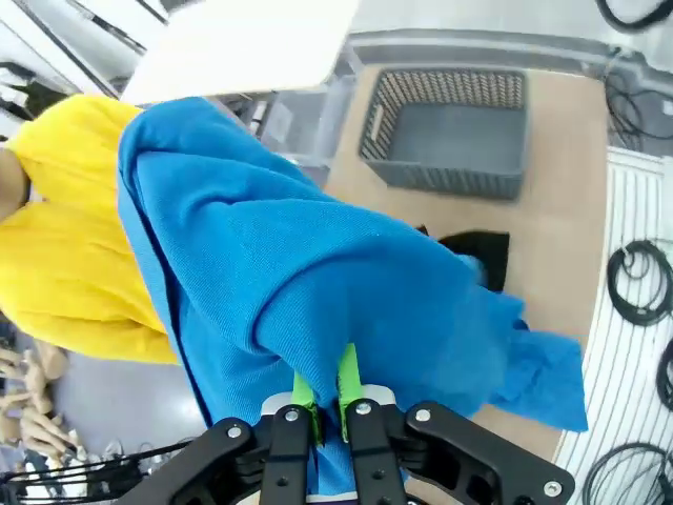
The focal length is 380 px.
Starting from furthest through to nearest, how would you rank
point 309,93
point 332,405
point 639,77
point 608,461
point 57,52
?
point 57,52
point 309,93
point 639,77
point 608,461
point 332,405

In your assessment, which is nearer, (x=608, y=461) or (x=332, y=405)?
(x=332, y=405)

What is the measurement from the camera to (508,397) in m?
0.549

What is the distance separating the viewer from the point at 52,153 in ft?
1.762

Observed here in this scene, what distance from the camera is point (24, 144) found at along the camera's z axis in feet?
1.663

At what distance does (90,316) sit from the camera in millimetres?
610

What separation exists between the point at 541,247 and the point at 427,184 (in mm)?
248

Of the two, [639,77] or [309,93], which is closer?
[639,77]

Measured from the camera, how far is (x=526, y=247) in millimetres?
633

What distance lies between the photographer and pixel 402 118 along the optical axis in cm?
80.5

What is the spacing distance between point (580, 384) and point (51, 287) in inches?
37.09

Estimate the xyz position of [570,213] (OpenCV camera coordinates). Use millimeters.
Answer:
(434, -78, 608)

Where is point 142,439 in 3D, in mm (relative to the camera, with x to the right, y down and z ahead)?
(-1277, 1219, 2090)

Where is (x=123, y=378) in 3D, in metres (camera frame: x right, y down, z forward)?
(-1.484, 0.862, 2.286)

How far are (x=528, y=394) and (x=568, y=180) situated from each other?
399mm

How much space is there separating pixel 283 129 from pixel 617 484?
2176 mm

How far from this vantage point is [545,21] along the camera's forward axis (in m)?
1.429

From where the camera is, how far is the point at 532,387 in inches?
21.60

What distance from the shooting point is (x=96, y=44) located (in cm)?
253.8

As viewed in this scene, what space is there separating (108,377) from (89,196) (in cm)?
237.7

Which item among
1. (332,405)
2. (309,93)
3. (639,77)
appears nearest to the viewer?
(332,405)

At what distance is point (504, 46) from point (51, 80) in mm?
5311

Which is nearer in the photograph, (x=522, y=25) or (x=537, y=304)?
(x=537, y=304)
